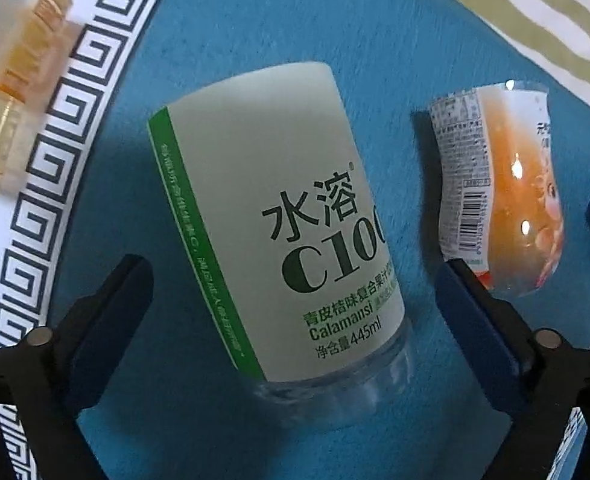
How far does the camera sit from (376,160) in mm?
162

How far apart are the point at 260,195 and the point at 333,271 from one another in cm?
2.6

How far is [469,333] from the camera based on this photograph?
0.096 metres

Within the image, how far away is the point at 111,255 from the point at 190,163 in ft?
0.230

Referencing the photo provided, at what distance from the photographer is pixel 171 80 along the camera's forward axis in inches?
5.20

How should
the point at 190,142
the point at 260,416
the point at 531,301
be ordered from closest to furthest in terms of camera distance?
the point at 190,142 → the point at 260,416 → the point at 531,301

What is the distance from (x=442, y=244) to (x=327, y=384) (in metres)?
0.085

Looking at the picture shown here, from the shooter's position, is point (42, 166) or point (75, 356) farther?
point (42, 166)

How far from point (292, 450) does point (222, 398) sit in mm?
50

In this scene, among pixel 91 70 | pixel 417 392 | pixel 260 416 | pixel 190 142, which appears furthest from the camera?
pixel 417 392

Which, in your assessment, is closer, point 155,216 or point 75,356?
point 75,356

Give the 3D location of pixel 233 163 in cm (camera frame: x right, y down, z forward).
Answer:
(-1.5, -1.8, 8.7)

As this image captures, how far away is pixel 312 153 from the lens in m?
0.090

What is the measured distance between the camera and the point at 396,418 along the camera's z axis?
0.608 ft

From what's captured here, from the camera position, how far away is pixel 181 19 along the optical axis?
0.129 meters

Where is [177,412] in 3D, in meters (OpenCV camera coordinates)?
(-0.051, 0.081, 0.151)

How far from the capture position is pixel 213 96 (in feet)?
0.273

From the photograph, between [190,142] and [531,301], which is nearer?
[190,142]

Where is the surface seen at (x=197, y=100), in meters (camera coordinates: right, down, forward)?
(-0.024, -0.033, 0.084)

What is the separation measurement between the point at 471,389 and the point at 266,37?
22.6cm

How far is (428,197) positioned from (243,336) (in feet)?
0.380

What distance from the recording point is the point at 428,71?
0.542ft

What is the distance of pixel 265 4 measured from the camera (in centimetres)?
13.8
